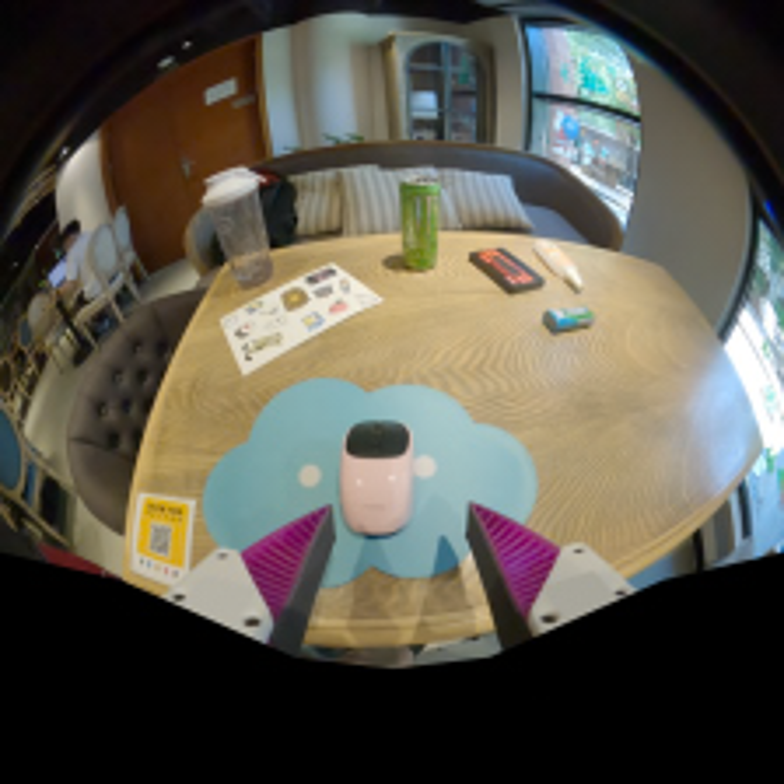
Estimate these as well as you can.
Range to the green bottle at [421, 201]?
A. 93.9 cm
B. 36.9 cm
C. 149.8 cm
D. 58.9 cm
B
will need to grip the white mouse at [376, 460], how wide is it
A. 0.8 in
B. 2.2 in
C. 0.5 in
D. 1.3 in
B
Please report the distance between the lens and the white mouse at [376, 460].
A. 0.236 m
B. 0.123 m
A
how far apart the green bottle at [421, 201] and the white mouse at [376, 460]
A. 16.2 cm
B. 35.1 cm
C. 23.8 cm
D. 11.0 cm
B
